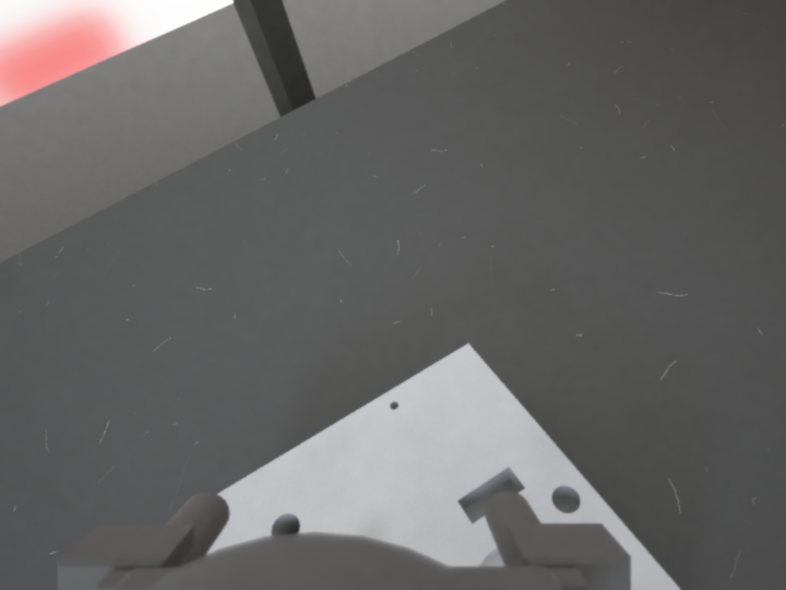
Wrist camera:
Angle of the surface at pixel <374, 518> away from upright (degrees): 90
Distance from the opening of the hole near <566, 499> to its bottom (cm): 1.2
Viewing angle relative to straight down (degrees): 43
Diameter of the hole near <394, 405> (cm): 0.4
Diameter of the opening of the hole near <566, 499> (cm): 1.1
